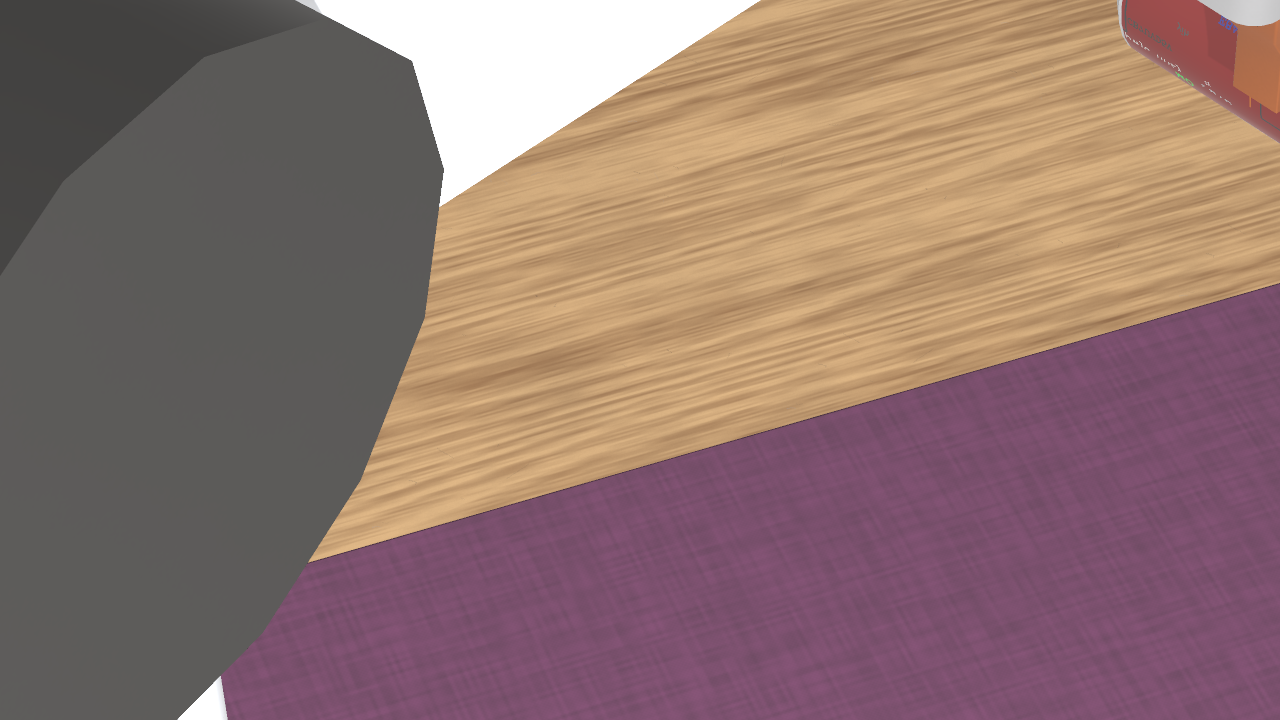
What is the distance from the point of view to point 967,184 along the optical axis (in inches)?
89.60

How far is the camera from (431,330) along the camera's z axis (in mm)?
2196

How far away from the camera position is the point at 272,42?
1.481 ft

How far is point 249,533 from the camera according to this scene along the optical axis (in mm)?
501

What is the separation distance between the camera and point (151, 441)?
18.48 inches

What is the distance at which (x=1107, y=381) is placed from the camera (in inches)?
46.44

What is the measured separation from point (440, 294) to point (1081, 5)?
0.437 meters

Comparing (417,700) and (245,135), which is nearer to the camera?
(245,135)

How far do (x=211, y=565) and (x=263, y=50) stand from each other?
0.248 feet

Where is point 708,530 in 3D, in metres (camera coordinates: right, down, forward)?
(0.019, 0.048, 1.140)

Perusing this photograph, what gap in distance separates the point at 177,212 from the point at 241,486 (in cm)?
5.3

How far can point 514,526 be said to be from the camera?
1140 millimetres

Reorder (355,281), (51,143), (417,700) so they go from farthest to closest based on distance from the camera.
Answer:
(417,700) → (355,281) → (51,143)

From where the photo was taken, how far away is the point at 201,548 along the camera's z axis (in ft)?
1.613

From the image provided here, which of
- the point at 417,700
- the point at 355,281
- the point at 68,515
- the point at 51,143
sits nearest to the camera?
the point at 51,143

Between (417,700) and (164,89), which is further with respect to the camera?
(417,700)

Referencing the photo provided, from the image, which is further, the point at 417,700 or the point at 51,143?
the point at 417,700

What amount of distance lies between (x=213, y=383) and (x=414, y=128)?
0.133 ft

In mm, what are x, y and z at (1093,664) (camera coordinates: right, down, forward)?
(124, 83, 1110)

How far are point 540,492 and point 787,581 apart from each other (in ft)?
3.268

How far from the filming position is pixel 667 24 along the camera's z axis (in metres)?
0.578

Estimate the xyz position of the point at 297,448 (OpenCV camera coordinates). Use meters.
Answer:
(-0.042, 0.011, 0.501)

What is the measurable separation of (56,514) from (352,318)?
0.180 feet
